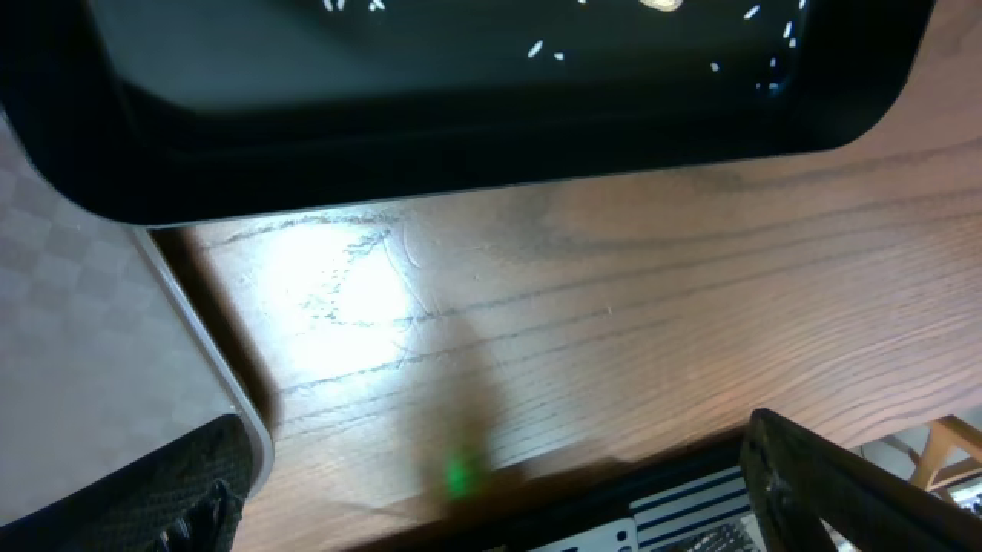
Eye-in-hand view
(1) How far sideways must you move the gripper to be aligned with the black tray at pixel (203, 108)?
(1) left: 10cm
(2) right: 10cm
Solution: (1) left: 10cm
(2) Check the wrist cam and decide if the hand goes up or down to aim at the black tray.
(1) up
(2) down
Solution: (1) up
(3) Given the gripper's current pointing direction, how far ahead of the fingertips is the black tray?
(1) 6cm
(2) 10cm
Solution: (2) 10cm
